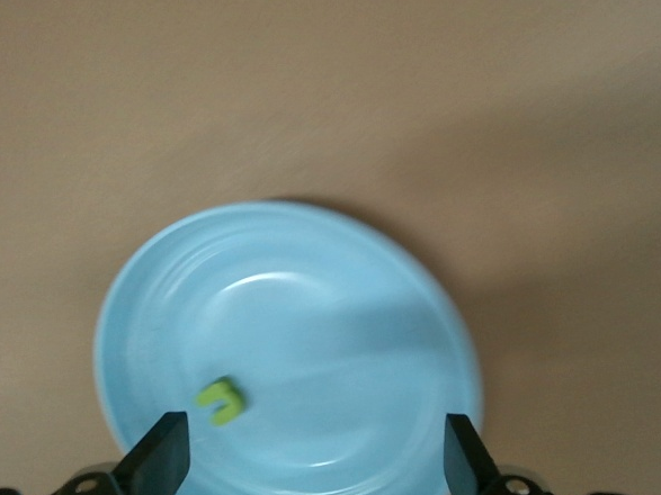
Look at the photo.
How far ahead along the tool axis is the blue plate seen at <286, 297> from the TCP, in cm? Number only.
6.8

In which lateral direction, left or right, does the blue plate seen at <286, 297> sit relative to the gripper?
left

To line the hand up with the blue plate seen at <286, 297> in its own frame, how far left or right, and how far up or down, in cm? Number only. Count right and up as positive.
[-2.0, 4.4]

